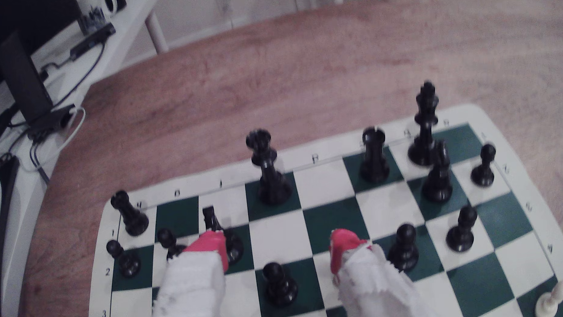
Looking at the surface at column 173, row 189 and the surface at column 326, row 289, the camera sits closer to the surface at column 326, row 289.
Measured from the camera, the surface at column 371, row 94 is 0.333 m away.
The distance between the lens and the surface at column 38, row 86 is 0.465 m.
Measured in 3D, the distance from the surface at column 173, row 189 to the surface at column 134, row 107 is 0.174 m.
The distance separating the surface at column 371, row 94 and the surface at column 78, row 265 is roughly 0.303 m.
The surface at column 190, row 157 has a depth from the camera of 0.319 m.
